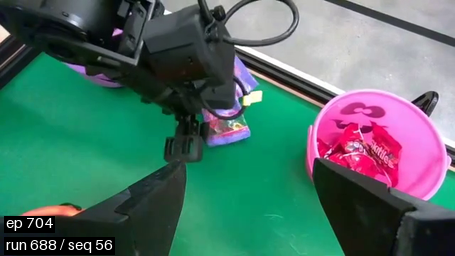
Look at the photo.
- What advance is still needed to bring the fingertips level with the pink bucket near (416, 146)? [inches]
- 6.7 inches
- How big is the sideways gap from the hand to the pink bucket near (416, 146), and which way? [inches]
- right: 8.8 inches
